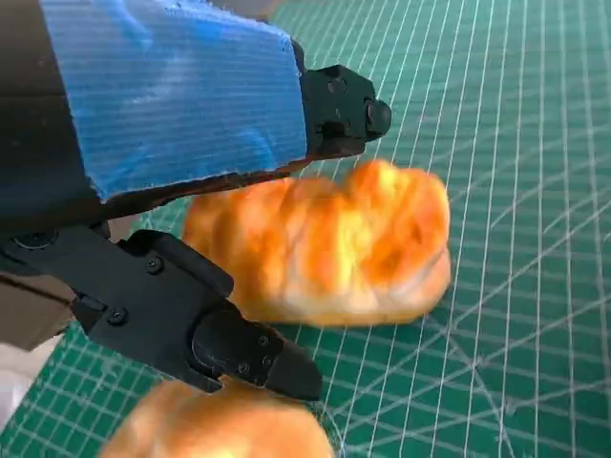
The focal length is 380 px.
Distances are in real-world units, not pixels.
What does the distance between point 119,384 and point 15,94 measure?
160mm

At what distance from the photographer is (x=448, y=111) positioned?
0.691 ft

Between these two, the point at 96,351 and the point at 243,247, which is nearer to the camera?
the point at 243,247

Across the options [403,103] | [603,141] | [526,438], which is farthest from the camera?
[403,103]

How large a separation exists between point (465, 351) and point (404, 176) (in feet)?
0.227

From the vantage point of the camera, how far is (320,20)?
0.315 m

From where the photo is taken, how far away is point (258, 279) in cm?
13.5

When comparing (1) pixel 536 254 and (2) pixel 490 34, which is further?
(2) pixel 490 34

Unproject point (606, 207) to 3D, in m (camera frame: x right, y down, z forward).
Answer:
(0.125, -0.010, 0.153)

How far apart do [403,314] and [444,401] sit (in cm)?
3.4

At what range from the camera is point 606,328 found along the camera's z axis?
12.9 cm

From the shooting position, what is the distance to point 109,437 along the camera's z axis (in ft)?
0.521

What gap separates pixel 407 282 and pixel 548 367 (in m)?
0.059

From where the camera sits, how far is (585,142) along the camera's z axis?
173mm

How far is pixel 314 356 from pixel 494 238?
0.091 meters

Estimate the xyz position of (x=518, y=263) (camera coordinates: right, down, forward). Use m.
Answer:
(0.087, 0.013, 0.151)

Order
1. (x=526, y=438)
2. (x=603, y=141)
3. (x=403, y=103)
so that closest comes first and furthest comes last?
(x=526, y=438) < (x=603, y=141) < (x=403, y=103)

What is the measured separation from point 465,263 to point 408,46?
17.3 cm

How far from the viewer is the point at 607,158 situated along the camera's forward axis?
165 mm

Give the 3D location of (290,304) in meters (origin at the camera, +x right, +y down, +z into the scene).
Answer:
(-0.005, 0.026, 0.134)

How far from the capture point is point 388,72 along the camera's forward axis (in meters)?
0.247

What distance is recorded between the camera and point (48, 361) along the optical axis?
0.192m
